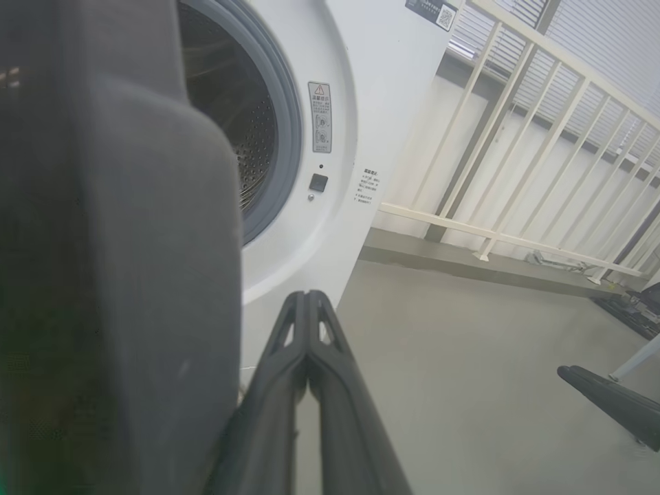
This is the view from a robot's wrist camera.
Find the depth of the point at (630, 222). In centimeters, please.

about 175.7 cm

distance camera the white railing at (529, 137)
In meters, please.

about 1.384 m

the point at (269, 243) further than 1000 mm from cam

nope

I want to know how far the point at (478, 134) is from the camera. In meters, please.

about 1.356 m

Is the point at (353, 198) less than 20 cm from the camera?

nope

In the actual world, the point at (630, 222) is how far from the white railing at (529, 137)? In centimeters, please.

about 88.3 cm

